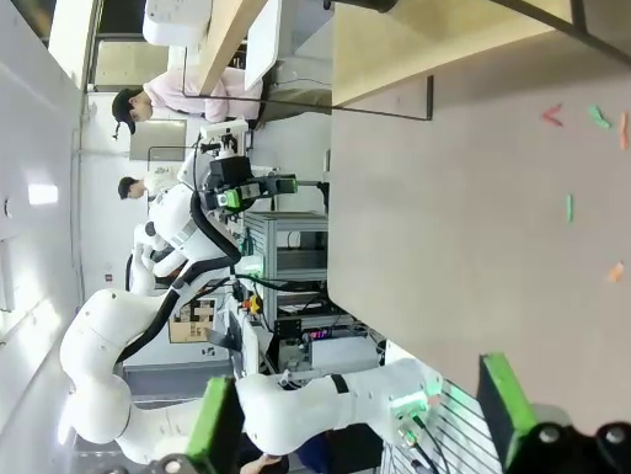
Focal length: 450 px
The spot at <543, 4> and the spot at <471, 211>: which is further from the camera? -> the spot at <471, 211>
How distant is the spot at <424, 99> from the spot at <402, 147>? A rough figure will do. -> 10 cm
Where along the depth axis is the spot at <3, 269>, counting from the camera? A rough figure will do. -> 300 cm
